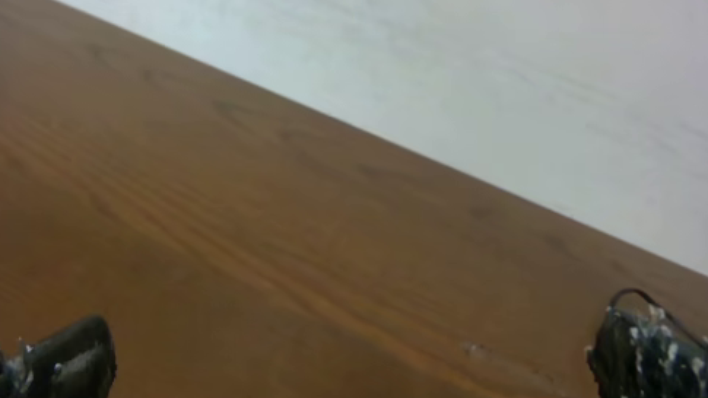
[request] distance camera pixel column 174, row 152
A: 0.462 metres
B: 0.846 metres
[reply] A
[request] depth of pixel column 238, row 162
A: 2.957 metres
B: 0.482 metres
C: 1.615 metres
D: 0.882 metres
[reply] B
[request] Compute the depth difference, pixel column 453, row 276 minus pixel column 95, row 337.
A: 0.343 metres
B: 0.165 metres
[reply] A
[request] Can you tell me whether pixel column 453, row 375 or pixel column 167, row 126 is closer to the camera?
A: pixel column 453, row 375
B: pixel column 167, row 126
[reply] A
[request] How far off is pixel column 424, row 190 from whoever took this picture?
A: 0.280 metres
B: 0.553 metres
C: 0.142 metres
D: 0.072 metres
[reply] B
